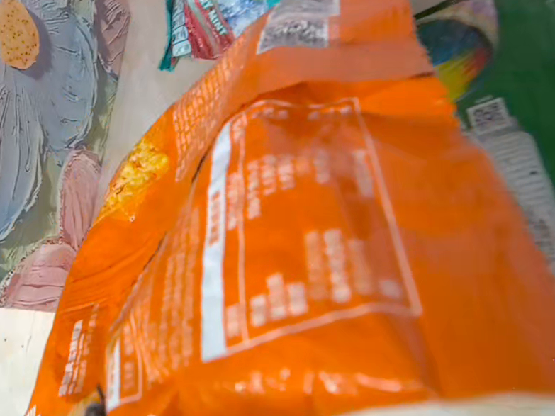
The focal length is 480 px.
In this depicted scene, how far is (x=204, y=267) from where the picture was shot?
0.083m

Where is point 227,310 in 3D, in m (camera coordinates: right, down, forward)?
(-0.008, 0.015, 0.078)

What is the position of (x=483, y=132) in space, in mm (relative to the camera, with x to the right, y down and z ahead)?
(77, -30, 228)

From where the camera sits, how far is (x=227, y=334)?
2.99 inches

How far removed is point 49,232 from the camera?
0.254m

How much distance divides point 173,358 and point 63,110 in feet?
0.724

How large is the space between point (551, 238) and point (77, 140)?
0.226 m

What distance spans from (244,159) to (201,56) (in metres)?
0.209

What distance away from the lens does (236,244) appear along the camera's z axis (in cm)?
8.2

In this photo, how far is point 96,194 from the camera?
0.999 ft

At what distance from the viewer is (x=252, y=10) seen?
263 millimetres

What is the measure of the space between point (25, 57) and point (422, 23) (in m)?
0.195

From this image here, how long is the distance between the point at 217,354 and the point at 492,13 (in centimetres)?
21.5

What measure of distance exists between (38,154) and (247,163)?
7.52 inches

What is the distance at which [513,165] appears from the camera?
223 mm

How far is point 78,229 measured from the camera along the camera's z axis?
28.6cm

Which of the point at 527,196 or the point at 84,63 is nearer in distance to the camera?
the point at 527,196

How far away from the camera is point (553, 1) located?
0.233 m

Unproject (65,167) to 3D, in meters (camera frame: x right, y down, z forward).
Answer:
(-0.124, -0.022, 0.264)
